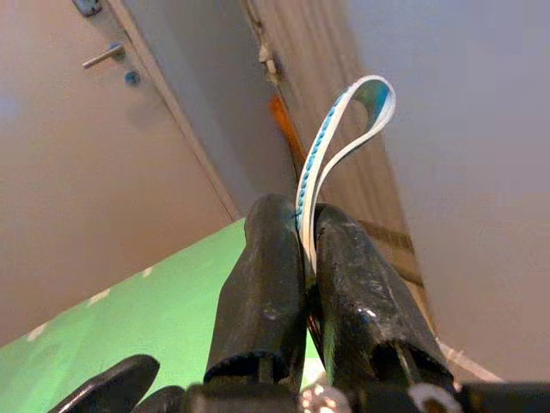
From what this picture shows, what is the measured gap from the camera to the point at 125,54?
1.04 m

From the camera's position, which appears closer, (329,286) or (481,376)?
(329,286)

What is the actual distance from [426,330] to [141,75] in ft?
3.83

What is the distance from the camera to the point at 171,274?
0.65 m

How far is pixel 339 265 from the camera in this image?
6.6 centimetres

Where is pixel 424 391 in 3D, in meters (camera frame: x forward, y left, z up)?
(0.063, -0.027, -0.034)

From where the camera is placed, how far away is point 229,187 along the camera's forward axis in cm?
123.2

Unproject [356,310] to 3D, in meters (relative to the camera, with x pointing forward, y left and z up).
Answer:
(0.061, -0.014, -0.019)

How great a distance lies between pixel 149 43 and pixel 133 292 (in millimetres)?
746

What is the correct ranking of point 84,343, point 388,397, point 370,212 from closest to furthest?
point 388,397 → point 84,343 → point 370,212

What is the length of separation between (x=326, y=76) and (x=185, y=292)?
54.7 centimetres

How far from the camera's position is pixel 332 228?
0.07 m

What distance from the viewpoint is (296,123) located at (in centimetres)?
104.7

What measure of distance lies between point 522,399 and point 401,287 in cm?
2.5

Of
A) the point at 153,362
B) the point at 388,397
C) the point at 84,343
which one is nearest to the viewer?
the point at 388,397

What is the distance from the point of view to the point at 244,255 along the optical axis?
0.07m

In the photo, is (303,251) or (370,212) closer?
(303,251)

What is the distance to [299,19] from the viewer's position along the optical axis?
2.521 feet

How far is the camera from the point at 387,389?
64 millimetres

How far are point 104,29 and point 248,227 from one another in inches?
45.68

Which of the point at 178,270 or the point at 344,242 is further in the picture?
the point at 178,270

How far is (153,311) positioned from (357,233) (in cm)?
56.4

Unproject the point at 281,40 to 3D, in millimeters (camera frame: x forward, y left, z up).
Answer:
(880, -15, 409)
